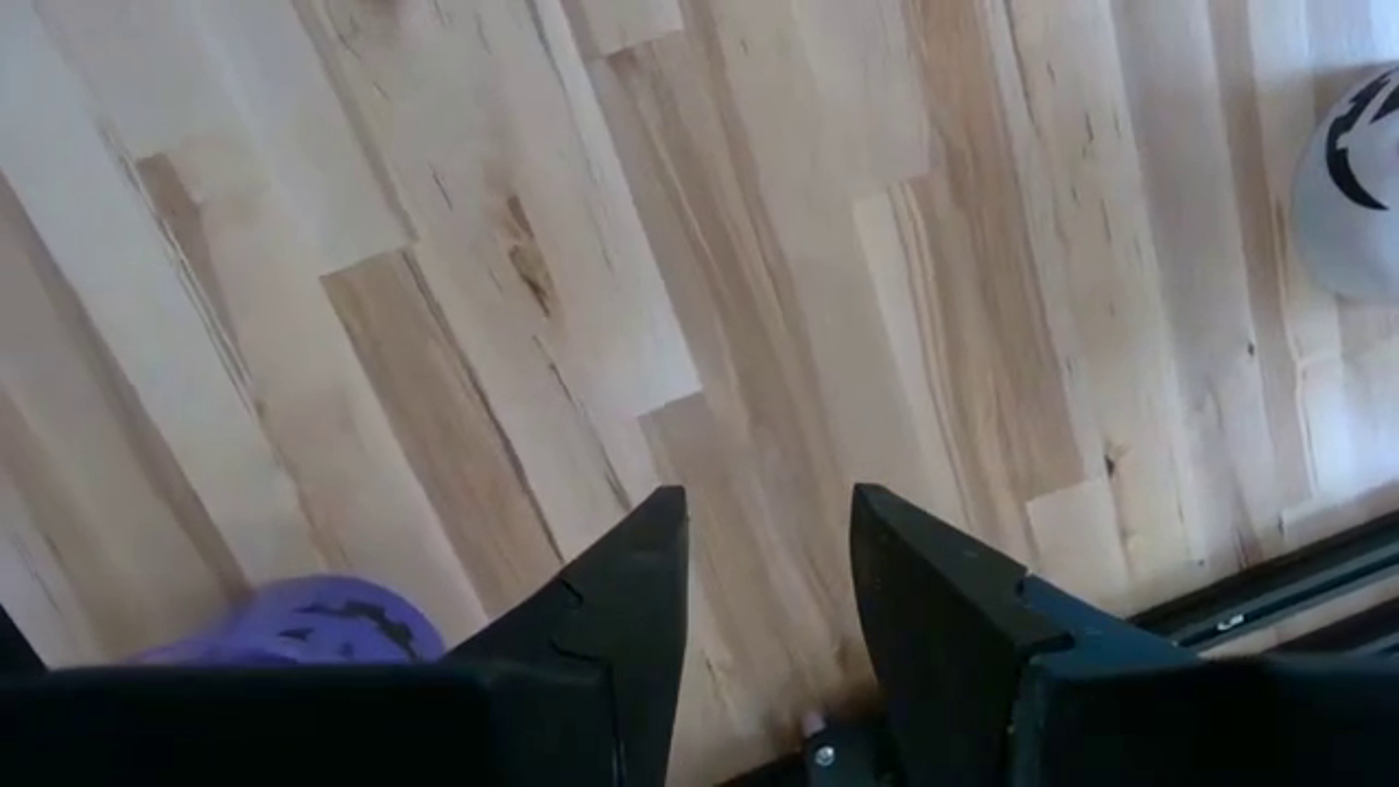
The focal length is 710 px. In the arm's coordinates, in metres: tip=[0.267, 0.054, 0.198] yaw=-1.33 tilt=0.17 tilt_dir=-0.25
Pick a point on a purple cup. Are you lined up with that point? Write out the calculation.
Purple cup: pixel (318, 619)
Where the gripper would land: (699, 338)
Error right in the image ≈ -0.153 m
Error up in the image ≈ -0.104 m
Image right, in the arm's axes = (cos(yaw), sin(yaw)) = (cos(-1.33), sin(-1.33)) = (0.238, -0.971)
Image up, in the arm's axes = (-sin(yaw), cos(yaw)) = (0.971, 0.238)
Move = error right × image right + error up × image up = -0.153 × (0.238, -0.971) + (-0.104) × (0.971, 0.238) = (-0.137, 0.124) m
Goal = tip + move = (0.267, 0.054) + (-0.137, 0.124) = (0.130, 0.178) m
Distance to move = √((-0.137)² + 0.124²) = 0.185 m
Lined up (within 0.02 m)? 0.185 ≥ 0.02, so no
